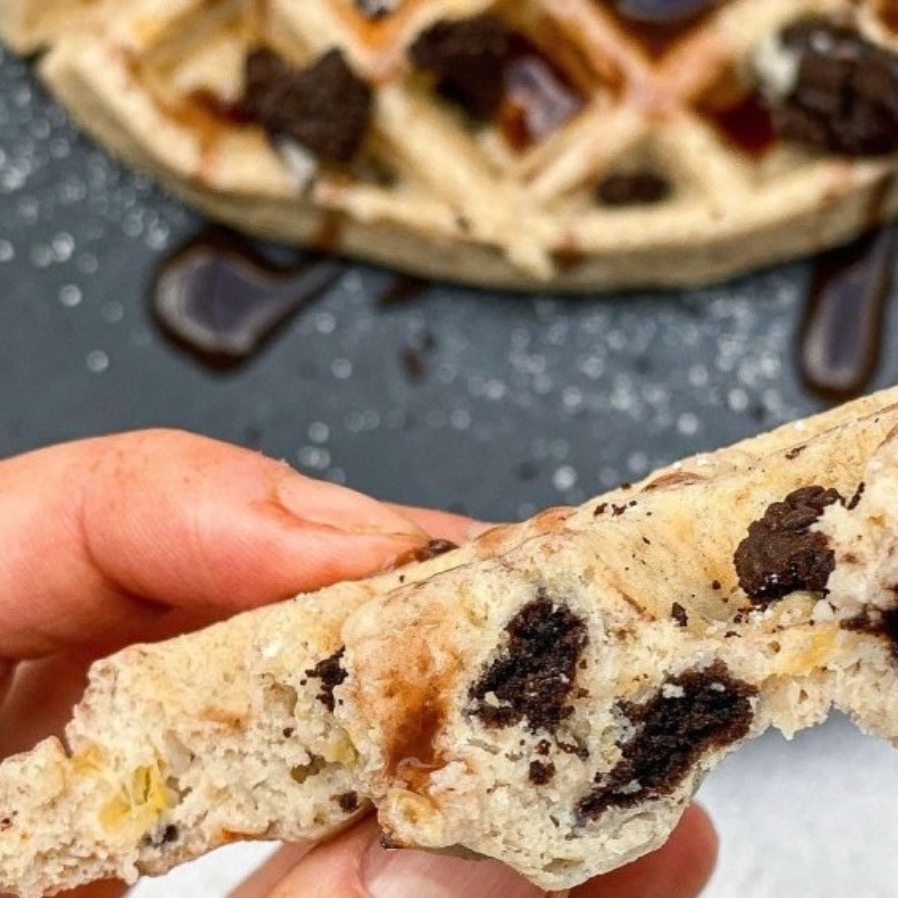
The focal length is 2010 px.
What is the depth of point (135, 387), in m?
0.27
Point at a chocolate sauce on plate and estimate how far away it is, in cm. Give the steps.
Pixel: (231, 296)
Edge pixels: (153, 310), (340, 274)
Size in pixels = √((340 - 153)² + (310 - 274)²) = 190 px
Physical size ≈ 2.6 cm
Depth = focal length · physical size / size in pixels = 2010 · 2.6 / 190 = 27.5 cm
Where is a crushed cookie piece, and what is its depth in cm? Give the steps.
Pixel: (674, 736)
Edge pixels: (580, 816), (739, 681)
Size in pixels = √((739 - 580)² + (816 - 681)²) = 209 px
Physical size ≈ 1.7 cm
Depth = focal length · physical size / size in pixels = 2010 · 1.7 / 209 = 16.3 cm
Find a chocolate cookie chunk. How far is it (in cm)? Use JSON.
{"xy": [849, 92], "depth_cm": 25.6}
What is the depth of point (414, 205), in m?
0.26
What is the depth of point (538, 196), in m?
0.26
